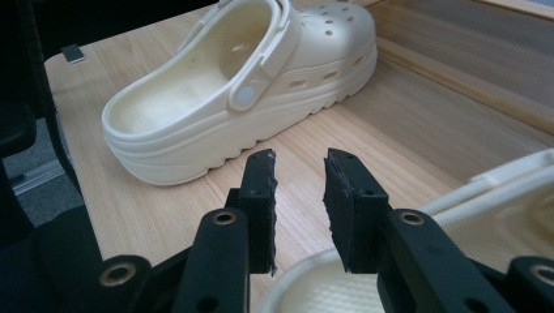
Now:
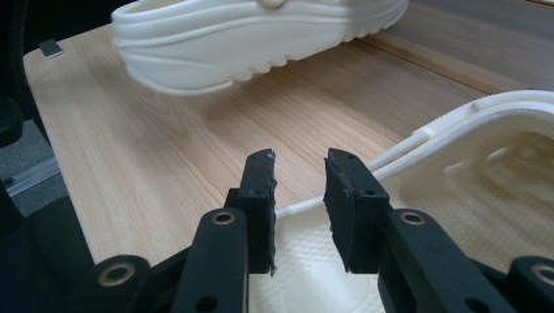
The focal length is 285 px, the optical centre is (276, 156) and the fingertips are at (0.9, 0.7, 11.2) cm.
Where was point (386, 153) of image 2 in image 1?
[441, 199]
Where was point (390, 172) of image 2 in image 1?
[445, 221]
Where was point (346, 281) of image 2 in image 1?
out of view
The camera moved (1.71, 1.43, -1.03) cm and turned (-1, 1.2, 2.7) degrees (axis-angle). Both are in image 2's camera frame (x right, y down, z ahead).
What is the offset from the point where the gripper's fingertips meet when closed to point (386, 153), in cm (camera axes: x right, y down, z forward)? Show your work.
Match in image 1: (441, 199)
Lens distortion: small
With the camera's turn undone = (441, 199) rotated by (1, -1.2, -2.7) degrees = (434, 186)
Parallax in x = 434 - 386 = 48 px
Pixels from centre = 434 - 276 = 158 px
Depth = (focal length · move right - pixels from centre · move ahead) / parallax = (285 · 1.71 - 158 · (-1.03)) / 48 = (487.35 - (-162.74)) / 48 = 650.09 / 48 = 13.5 cm
Right of the camera = (x - centre x) · depth / focal length = (386 - 276) · 13.5 / 285 = 5.2 cm
Down from the camera = (y - centre y) · depth / focal length = (153 - 156) · 13.5 / 285 = -0.1 cm
Offset = (right, down, depth) - fingertips = (5.2, -0.1, 13.5) - (0.9, 0.7, 11.2) = (4.3, -0.8, 2.3) cm
If I closed now, would that point be between the fingertips? no
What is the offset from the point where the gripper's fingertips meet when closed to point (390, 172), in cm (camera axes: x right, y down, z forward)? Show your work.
Match in image 1: (445, 221)
Lens distortion: small
With the camera's turn undone = (445, 221) rotated by (1, -1.2, -2.7) degrees = (439, 207)
Parallax in x = 439 - 390 = 49 px
Pixels from centre = 439 - 276 = 163 px
Depth = (focal length · move right - pixels from centre · move ahead) / parallax = (285 · 1.71 - 163 · (-1.03)) / 49 = (487.35 - (-167.89)) / 49 = 655.24 / 49 = 13.4 cm
Right of the camera = (x - centre x) · depth / focal length = (390 - 276) · 13.4 / 285 = 5.4 cm
Down from the camera = (y - centre y) · depth / focal length = (172 - 156) · 13.4 / 285 = 0.8 cm
Offset = (right, down, depth) - fingertips = (5.4, 0.8, 13.4) - (0.9, 0.7, 11.2) = (4.5, 0.1, 2.2) cm
If I closed now, would that point be between the fingertips? no
